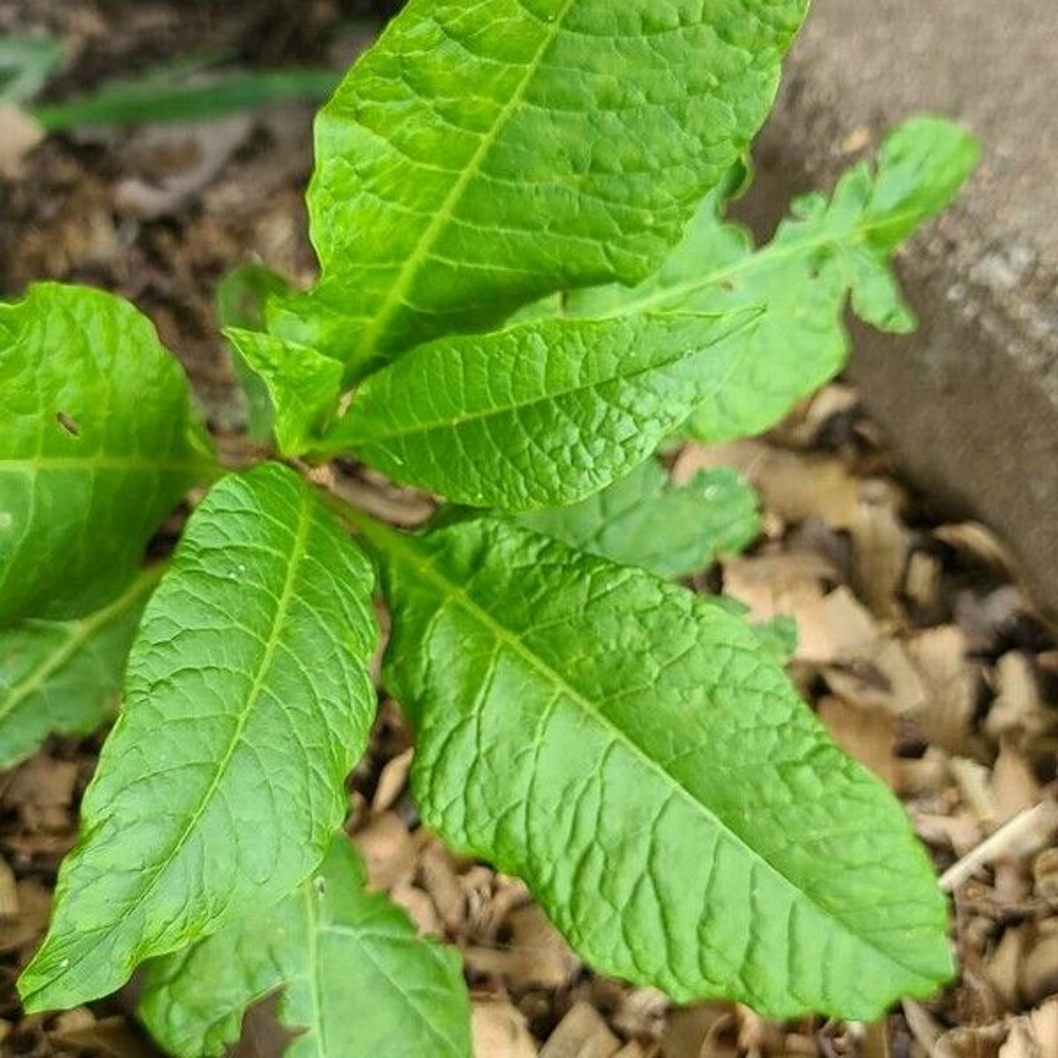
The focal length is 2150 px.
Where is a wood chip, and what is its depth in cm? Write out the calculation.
Location: (946, 688)
Endpoints: (940, 625), (953, 752)
Apparent size = sqrt((953 - 940)^2 + (752 - 625)^2) = 128 px
True size ≈ 2.5 cm
Distance from the camera = focal length * true size / apparent size = 2150 * 2.5 / 128 = 42.0 cm
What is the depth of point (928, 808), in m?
0.415
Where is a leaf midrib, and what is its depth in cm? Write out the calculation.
Location: (579, 700)
Endpoints: (362, 526), (923, 976)
Apparent size = sqrt((923 - 362)^2 + (976 - 526)^2) = 719 px
True size ≈ 12.4 cm
Distance from the camera = focal length * true size / apparent size = 2150 * 12.4 / 719 = 37.1 cm
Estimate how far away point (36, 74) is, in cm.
50.4
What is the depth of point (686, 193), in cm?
35.0
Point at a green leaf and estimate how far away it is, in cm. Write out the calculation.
Location: (649, 780)
Endpoints: (364, 531), (930, 991)
Apparent size = sqrt((930 - 364)^2 + (991 - 531)^2) = 729 px
True size ≈ 11.7 cm
Distance from the camera = focal length * true size / apparent size = 2150 * 11.7 / 729 = 34.5 cm
